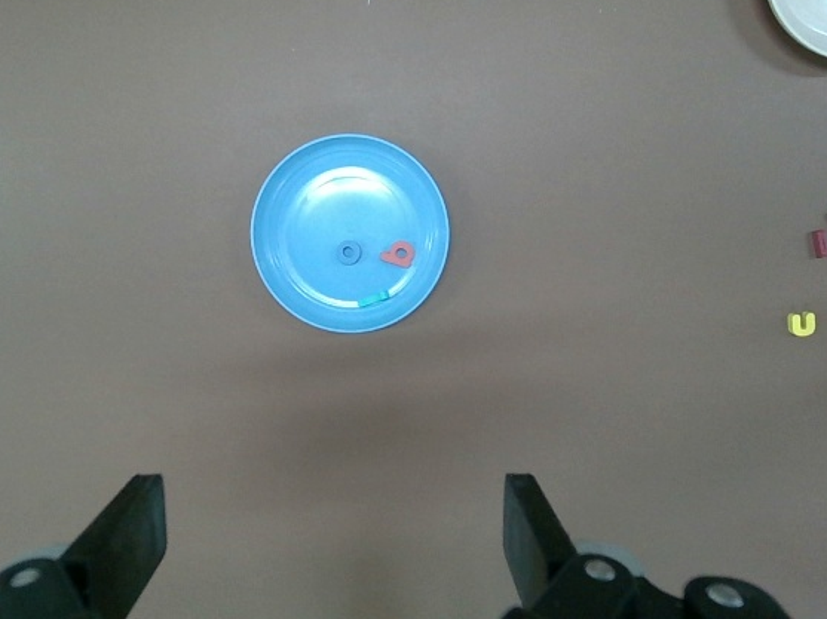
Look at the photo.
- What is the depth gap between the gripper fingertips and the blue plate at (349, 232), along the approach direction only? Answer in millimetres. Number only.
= 435
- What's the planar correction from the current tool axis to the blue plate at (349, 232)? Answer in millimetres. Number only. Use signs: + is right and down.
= -14, -62
